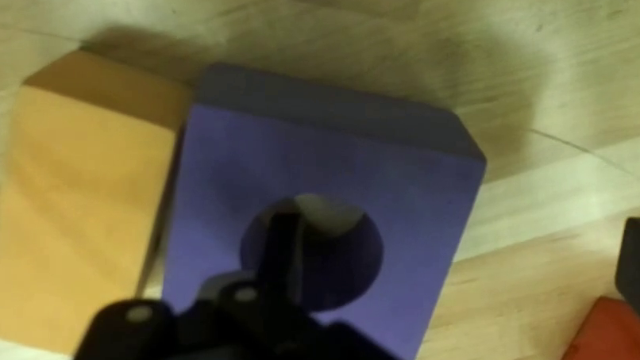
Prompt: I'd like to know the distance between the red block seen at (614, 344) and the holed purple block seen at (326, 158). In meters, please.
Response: approximately 0.125 meters

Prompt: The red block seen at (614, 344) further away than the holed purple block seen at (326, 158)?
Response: yep

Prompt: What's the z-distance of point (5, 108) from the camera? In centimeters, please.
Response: approximately 17.9 centimeters

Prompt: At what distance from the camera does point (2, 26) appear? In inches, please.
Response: approximately 6.6 inches

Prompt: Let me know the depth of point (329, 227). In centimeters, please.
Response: approximately 19.2 centimeters

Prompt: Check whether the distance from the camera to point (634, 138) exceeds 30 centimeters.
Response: nope

